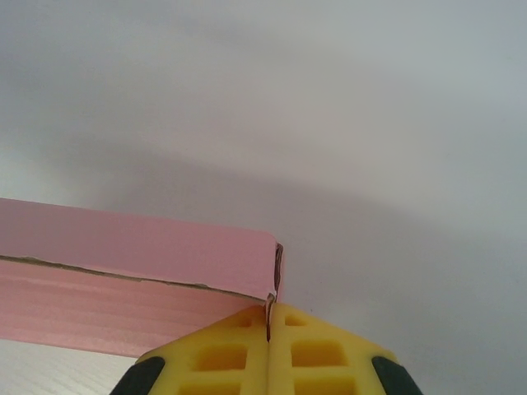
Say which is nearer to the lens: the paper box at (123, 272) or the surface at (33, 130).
The paper box at (123, 272)
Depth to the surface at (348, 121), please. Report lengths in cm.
Approximately 23.2 cm
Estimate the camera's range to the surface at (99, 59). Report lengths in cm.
Approximately 25.6 cm
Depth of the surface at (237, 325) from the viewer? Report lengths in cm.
Approximately 8.0 cm
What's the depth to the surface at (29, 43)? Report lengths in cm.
Approximately 26.3 cm
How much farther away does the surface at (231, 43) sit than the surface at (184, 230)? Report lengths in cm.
Approximately 16.3 cm
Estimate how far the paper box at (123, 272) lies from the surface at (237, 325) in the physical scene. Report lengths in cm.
Approximately 3.3 cm
